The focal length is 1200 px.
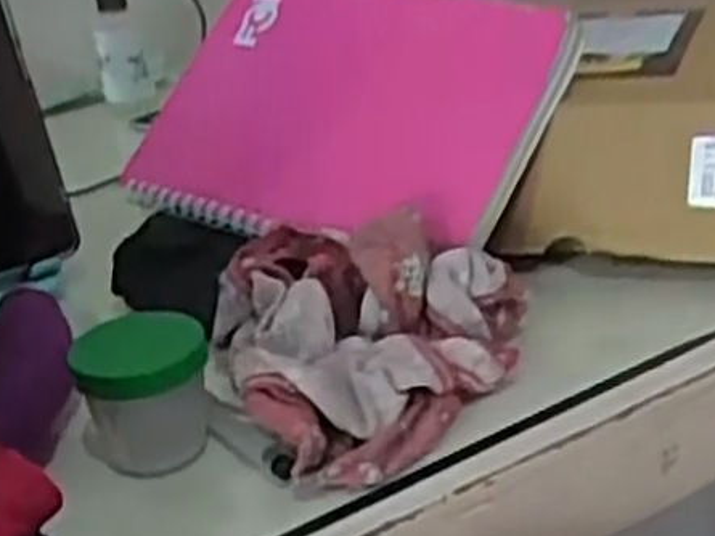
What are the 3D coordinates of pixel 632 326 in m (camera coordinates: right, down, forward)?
(0.115, 0.024, 0.503)

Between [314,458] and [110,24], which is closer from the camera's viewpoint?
[314,458]

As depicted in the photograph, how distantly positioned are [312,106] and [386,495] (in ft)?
1.040

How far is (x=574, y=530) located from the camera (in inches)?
18.10

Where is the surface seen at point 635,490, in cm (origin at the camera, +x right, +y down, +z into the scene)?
(11.0, 8.8, 47.5)

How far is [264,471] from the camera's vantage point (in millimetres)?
437

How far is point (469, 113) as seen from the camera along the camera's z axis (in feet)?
2.301

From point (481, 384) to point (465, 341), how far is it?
0.018 meters

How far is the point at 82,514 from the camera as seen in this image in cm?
42.8

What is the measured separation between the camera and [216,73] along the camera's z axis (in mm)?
640

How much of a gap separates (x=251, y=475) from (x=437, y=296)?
0.340 feet

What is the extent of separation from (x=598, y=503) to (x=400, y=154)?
0.321 meters

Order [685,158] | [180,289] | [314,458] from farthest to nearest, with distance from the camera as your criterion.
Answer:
[180,289] → [685,158] → [314,458]

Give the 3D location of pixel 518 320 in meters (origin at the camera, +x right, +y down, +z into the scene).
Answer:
(0.068, 0.022, 0.507)

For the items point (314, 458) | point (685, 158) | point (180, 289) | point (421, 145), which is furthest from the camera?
point (421, 145)

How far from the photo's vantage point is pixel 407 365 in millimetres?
449

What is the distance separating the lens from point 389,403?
438 millimetres

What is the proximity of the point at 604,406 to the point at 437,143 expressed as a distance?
0.985ft

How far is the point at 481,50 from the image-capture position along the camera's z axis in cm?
63.1

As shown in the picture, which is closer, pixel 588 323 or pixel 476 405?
pixel 476 405

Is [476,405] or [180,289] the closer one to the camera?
[476,405]

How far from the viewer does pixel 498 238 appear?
1.806ft

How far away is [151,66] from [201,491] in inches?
22.17
